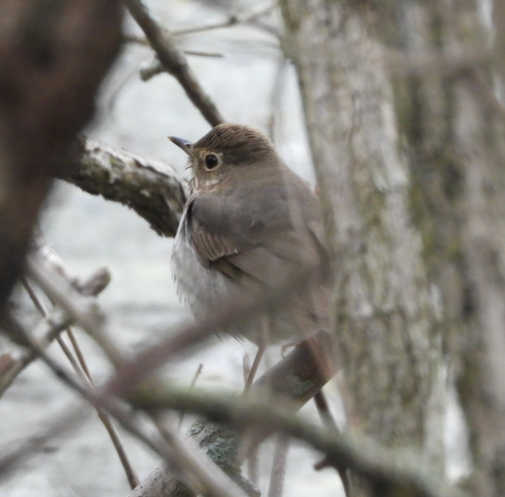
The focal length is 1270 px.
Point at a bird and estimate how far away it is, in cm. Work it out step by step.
Location: (251, 235)
Endpoints: (214, 126), (285, 340)
Size in the image = √((285 - 214)² + (340 - 126)²) = 225 px
True size ≈ 11.8 cm
Distance = focal length · true size / size in the image = 1270 · 11.8 / 225 = 66.6 cm
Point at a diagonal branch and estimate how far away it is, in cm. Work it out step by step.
Location: (129, 182)
Endpoints: (71, 154), (182, 208)
Size in the image = √((182 - 71)² + (208 - 154)²) = 123 px
True size ≈ 5.8 cm
Distance = focal length · true size / size in the image = 1270 · 5.8 / 123 = 59.9 cm
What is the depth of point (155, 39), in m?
0.53
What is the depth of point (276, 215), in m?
0.66
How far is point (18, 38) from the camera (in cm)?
31.1
